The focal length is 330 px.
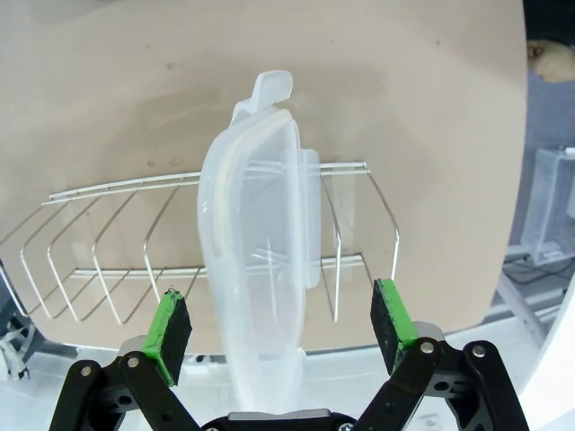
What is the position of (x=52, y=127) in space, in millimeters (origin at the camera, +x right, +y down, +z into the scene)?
(-228, -89, 244)

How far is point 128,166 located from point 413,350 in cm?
26.2

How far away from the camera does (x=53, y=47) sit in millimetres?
214

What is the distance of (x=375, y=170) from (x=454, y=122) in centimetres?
8.0

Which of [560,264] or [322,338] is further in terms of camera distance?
[560,264]

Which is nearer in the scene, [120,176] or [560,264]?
[120,176]

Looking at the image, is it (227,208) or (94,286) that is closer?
(227,208)

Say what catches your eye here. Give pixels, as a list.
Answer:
- lid [256, 260]

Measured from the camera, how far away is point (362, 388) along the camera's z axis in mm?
1328

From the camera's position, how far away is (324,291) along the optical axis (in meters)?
0.301

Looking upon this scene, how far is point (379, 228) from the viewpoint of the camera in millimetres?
277

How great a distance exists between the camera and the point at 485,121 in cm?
23.9

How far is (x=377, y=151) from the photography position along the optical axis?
25.2cm

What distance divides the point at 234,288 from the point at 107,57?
0.235m

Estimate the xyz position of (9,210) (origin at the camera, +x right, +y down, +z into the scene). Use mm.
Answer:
(-327, -12, 276)

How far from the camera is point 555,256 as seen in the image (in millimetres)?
1245

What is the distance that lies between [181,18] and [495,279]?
1.275 ft

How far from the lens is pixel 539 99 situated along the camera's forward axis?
105.1cm
